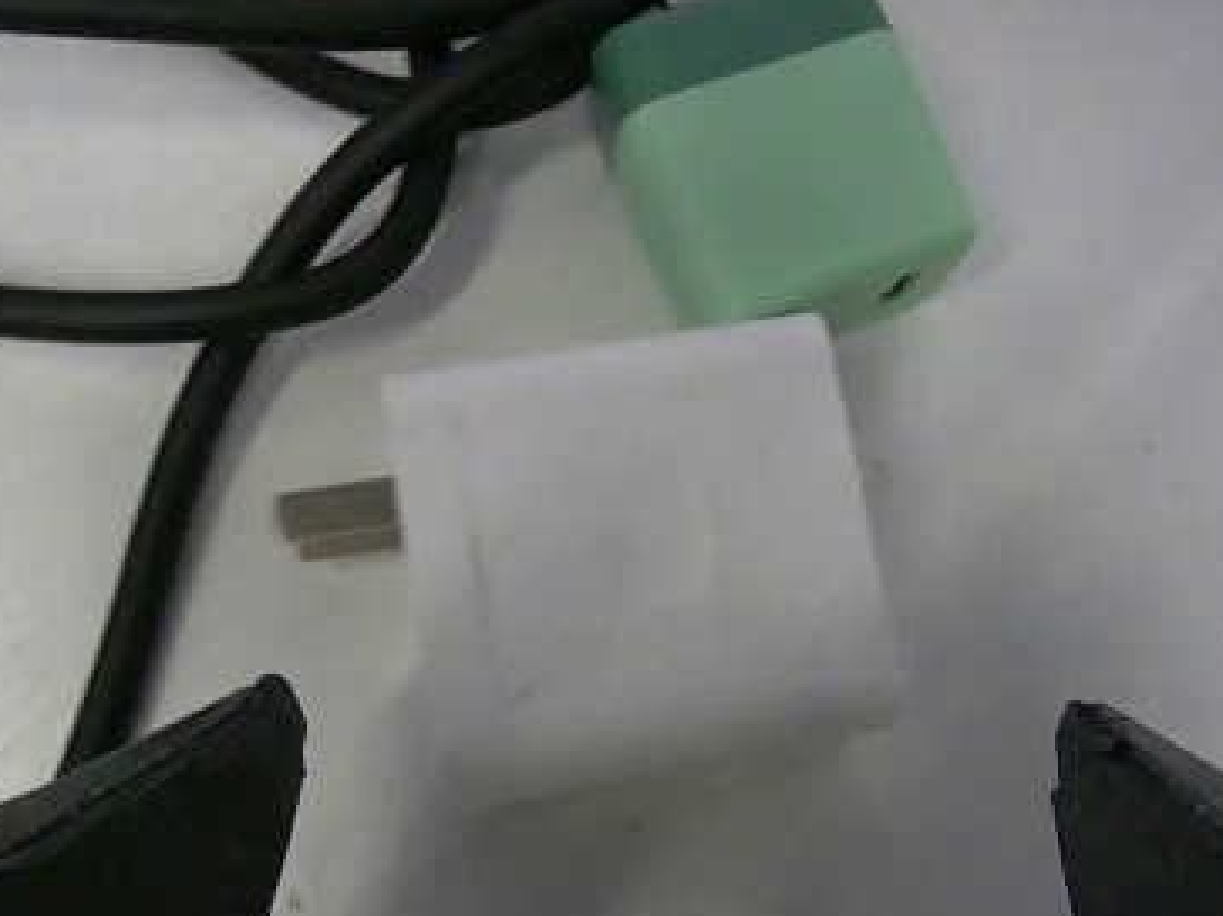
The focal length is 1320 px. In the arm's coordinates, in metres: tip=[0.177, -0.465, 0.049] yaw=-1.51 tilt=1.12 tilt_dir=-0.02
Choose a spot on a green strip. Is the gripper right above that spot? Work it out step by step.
Green strip: pixel (786, 15)
Where the gripper would land: (670, 731)
Gap right in the image ≈ 0.014 m
Gap up in the image ≈ 0.096 m
Image right, in the arm's axes = (cos(yaw), sin(yaw)) = (cos(-1.51), sin(-1.51)) = (0.061, -0.998)
Image up, in the arm's axes = (-sin(yaw), cos(yaw)) = (0.998, 0.061)
Move = gap right * image right + gap up * image up = 0.014 * (0.061, -0.998) + 0.096 * (0.998, 0.061) = (0.097, -0.008) m
Goal = tip + move = (0.177, -0.465) + (0.097, -0.008) = (0.274, -0.473) m
Length of the move = sqrt(0.097^2 + (-0.008)^2) = 0.097 m
Lined up (within 0.02 m)? 0.097 >= 0.02, so no
